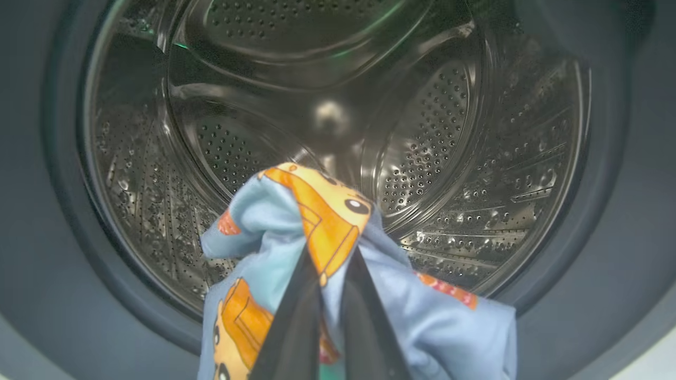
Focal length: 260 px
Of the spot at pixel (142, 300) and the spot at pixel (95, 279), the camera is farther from the spot at pixel (142, 300).
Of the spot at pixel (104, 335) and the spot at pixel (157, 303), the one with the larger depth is the spot at pixel (157, 303).
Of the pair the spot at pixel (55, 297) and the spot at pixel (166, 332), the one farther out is the spot at pixel (166, 332).
